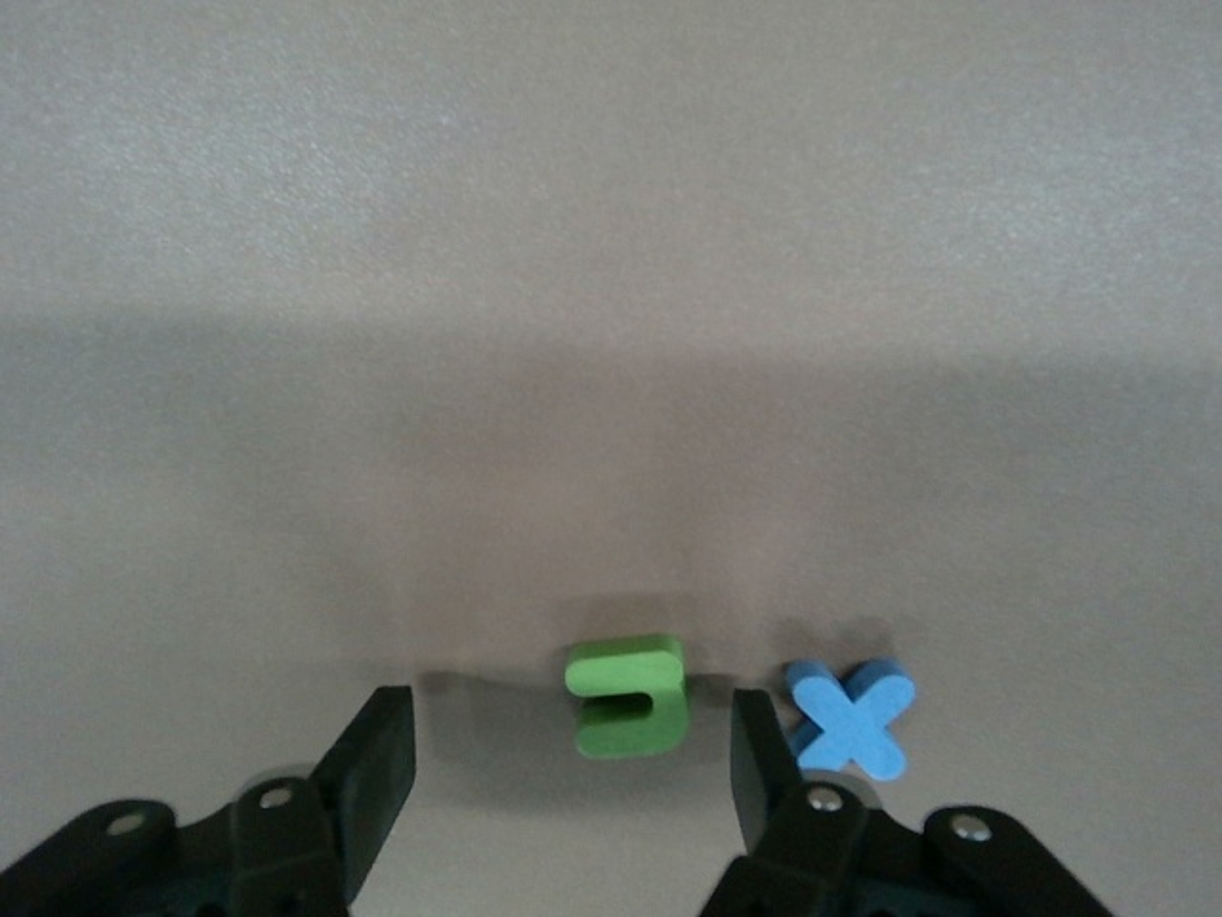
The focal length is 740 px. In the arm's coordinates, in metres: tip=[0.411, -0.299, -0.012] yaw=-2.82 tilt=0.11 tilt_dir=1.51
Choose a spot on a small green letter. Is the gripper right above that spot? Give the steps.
Small green letter: at (631, 679)
Where the gripper would land: (570, 746)
Gap right in the image: about 0.014 m
Gap up in the image: about 0.023 m
Image right, in the arm's axes = (cos(yaw), sin(yaw)) = (cos(-2.82), sin(-2.82)) = (-0.949, -0.316)
Image up, in the arm's axes = (-sin(yaw), cos(yaw)) = (0.316, -0.949)
Move = gap right * image right + gap up * image up = 0.014 * (-0.949, -0.316) + 0.023 * (0.316, -0.949) = (-0.006, -0.026) m
Target = tip + move = (0.411, -0.299) + (-0.006, -0.026) = (0.405, -0.325) m
Distance to move = sqrt((-0.006)^2 + (-0.026)^2) = 0.027 m
Lined up (within 0.02 m)? 0.027 >= 0.02, so no
